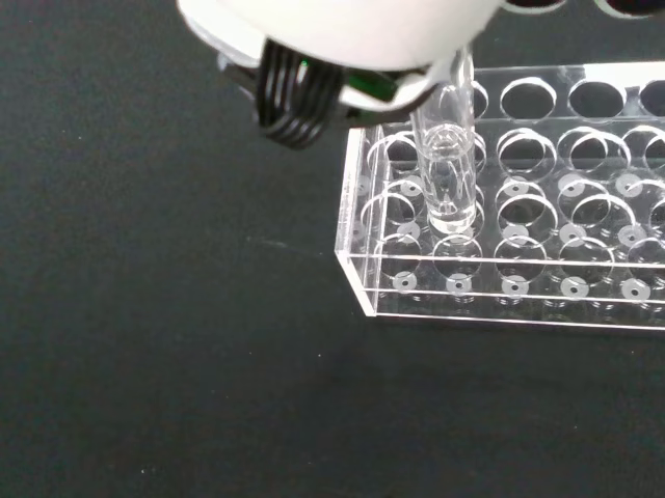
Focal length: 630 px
- Assess if the rack at (499, 292) is at a larger distance from the camera than the spot at (71, 22).
- no
- Roughly how far is the spot at (198, 414) from the rack at (499, 292) in the actual scene? Tell me briefly.
- About 145 millimeters, straight-line.
- How far is the spot at (306, 271) to the spot at (71, 22)? Tell me briefly.
- My estimate is 235 millimeters.
